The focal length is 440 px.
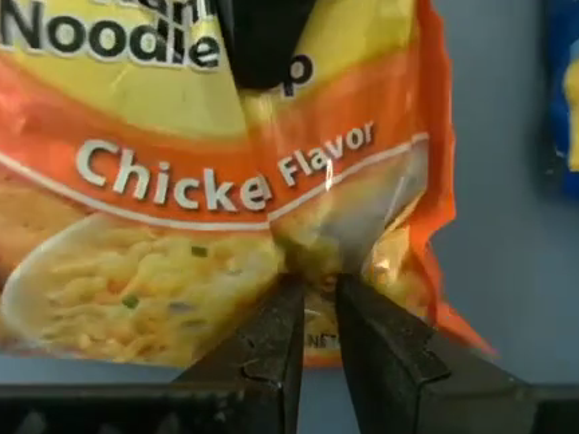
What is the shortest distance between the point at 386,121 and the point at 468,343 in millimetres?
59

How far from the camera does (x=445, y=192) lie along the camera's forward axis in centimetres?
10.3

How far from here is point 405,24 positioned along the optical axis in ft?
0.301

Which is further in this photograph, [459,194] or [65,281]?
[459,194]

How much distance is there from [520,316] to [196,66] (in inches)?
3.81

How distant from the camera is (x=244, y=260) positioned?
96mm

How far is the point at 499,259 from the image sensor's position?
0.115m

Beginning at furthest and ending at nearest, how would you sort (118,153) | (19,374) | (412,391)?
(19,374) → (118,153) → (412,391)

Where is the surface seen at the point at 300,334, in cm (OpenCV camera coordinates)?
(0.2, 2.2, 8.3)

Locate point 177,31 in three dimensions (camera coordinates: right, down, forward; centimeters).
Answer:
(-2.1, -3.5, 8.1)

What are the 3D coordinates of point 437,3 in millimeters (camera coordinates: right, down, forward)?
(49, -71, 144)

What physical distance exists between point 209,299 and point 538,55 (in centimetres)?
12.1

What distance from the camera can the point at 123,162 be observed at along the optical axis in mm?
85

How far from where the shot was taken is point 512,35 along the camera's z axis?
136 millimetres

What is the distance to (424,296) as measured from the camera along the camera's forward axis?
0.104 meters

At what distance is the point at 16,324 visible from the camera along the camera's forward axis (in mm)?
91

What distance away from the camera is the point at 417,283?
0.104 meters

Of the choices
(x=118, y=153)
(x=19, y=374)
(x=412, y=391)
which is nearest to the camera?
(x=412, y=391)

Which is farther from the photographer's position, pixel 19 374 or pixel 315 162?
pixel 19 374

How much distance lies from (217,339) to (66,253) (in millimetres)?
39

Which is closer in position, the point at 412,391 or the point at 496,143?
the point at 412,391

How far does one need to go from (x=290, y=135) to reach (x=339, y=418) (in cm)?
6.9
